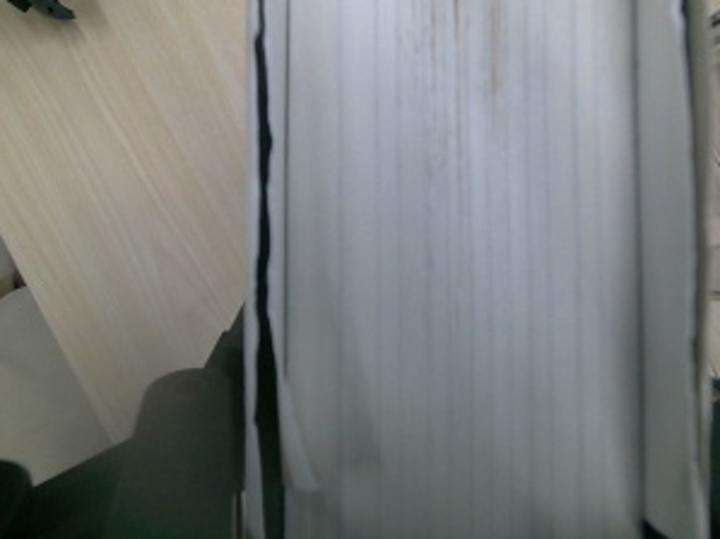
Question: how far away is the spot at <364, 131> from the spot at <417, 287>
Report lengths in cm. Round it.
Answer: Somewhere around 2 cm.

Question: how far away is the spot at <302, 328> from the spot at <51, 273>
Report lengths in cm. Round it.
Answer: Somewhere around 27 cm.

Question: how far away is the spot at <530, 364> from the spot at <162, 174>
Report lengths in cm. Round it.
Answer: Somewhere around 26 cm.

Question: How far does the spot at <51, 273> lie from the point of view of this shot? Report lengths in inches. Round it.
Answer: I'd estimate 11 in.

